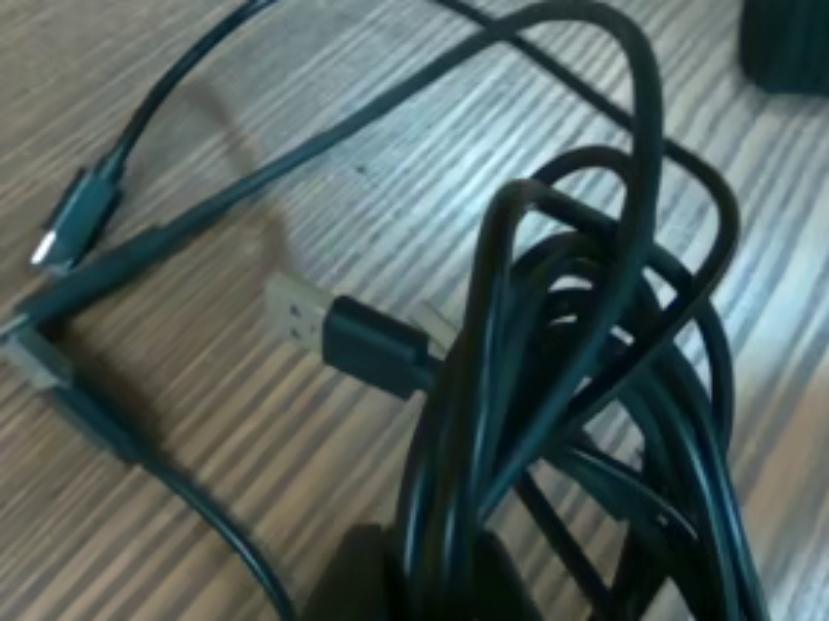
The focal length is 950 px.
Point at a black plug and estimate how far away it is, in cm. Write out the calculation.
Position in the image: (92, 197)
Opposite edges: (49, 267), (104, 178)
Apparent size = sqrt((104 - 49)**2 + (267 - 178)**2) = 105 px
Real size ~ 2.3 cm
Depth = focal length * real size / apparent size = 950 * 2.3 / 105 = 20.8 cm
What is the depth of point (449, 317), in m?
0.235
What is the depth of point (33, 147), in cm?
20.9
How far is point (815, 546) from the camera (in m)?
0.254
